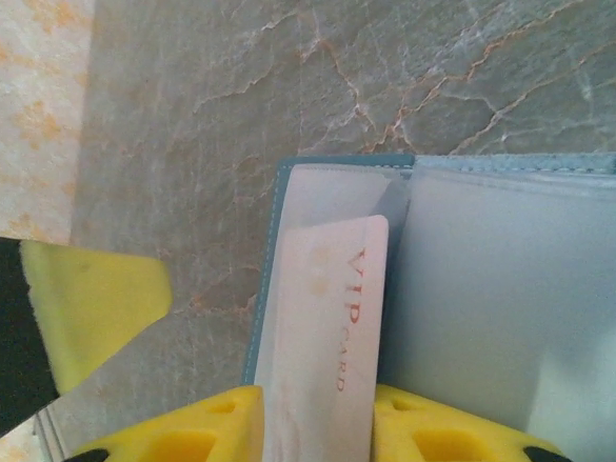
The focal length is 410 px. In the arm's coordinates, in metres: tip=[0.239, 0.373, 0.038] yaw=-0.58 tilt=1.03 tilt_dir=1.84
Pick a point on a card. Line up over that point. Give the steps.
Card: at (323, 317)
Going straight down, the gripper lands at: (314, 403)
Gap right in the picture ~ 0.005 m
Gap up in the picture ~ 0.020 m
Picture right, in the arm's axes = (cos(yaw), sin(yaw)) = (cos(-0.58), sin(-0.58)) = (0.836, -0.548)
Picture up, in the arm's axes = (-sin(yaw), cos(yaw)) = (0.548, 0.836)
Move = gap right * picture right + gap up * picture up = 0.005 * (0.836, -0.548) + 0.020 * (0.548, 0.836) = (0.015, 0.014) m
Target = tip + move = (0.239, 0.373) + (0.015, 0.014) = (0.254, 0.387) m
Distance to move = sqrt(0.015**2 + 0.014**2) = 0.021 m
Lined up already (within 0.02 m)? 0.021 >= 0.02, so no
